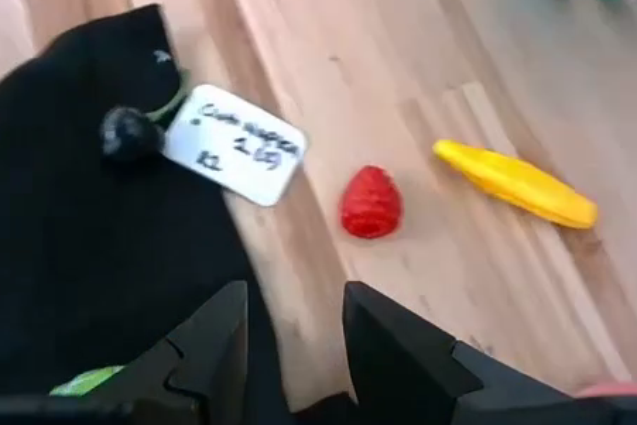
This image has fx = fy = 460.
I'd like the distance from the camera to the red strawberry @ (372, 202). Approximately 163 millimetres.
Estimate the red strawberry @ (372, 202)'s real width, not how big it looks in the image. About 23 millimetres.
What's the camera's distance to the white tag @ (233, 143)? Approximately 181 millimetres.
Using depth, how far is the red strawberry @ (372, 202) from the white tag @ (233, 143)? Approximately 59 millimetres.
